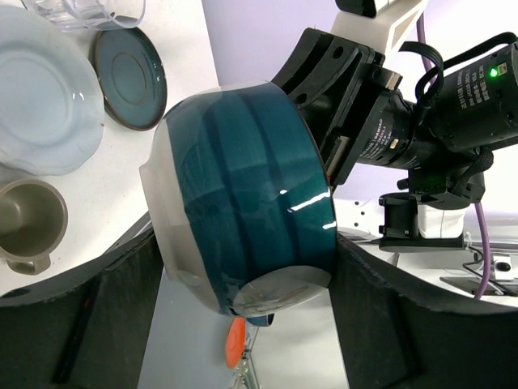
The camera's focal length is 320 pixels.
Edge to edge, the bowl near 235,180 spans 6.7 centimeters.
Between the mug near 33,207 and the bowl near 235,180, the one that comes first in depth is the bowl.
